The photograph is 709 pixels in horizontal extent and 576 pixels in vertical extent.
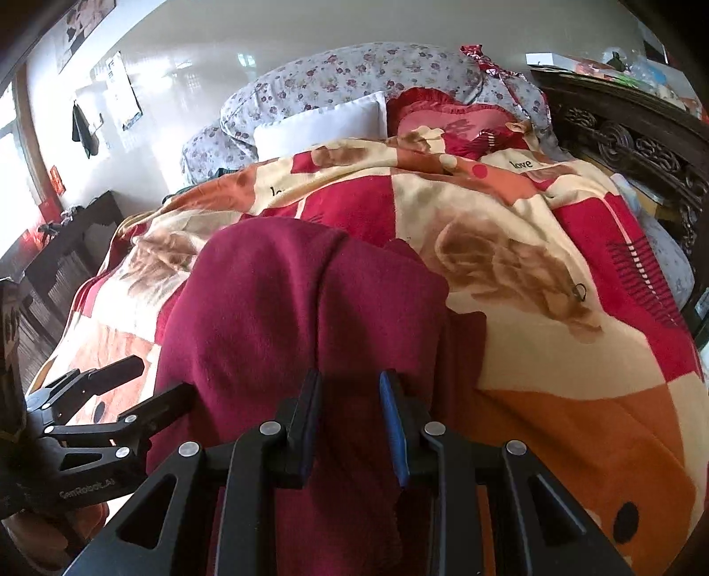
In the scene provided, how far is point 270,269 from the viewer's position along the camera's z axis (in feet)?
0.489

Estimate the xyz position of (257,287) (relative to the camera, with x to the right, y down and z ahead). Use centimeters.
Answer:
(-5.0, -1.0, 14.4)

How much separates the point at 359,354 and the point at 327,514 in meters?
0.074

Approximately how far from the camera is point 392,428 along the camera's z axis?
0.084 m

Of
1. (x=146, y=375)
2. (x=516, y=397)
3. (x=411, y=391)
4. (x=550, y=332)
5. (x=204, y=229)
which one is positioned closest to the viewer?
(x=411, y=391)

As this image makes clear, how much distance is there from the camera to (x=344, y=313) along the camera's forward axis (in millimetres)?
132

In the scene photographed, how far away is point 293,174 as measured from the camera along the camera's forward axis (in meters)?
0.410

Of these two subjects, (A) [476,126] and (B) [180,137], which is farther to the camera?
(B) [180,137]

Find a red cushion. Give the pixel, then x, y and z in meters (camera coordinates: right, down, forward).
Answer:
(448, 119), at (0.262, -0.494, 0.565)

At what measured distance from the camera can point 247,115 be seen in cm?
69.5

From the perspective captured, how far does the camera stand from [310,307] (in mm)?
133

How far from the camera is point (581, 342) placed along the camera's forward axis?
0.162 metres

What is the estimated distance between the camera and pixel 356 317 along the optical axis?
0.431 feet

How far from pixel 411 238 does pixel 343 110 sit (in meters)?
0.570

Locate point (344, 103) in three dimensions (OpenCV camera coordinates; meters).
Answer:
(-0.015, -0.578, 0.620)

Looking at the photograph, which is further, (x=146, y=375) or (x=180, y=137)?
(x=180, y=137)

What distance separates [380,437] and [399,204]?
26.2 centimetres

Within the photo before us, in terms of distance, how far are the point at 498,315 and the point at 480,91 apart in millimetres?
822
